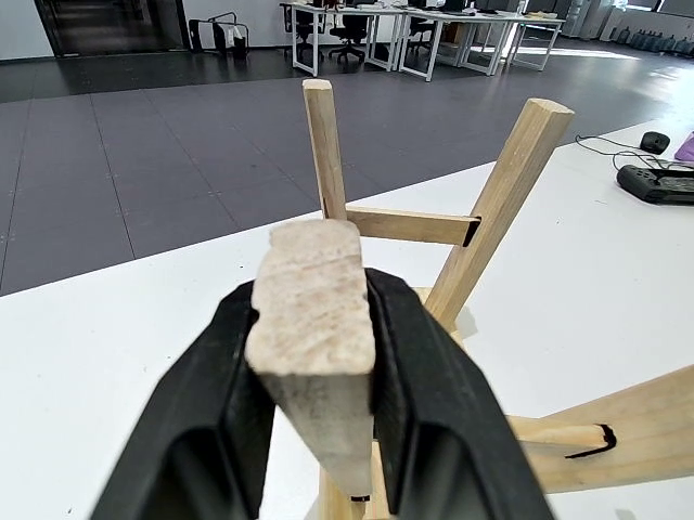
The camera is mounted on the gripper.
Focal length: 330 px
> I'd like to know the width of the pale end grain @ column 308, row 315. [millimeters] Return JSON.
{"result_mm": 24}
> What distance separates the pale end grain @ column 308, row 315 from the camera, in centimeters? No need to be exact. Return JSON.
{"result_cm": 6}
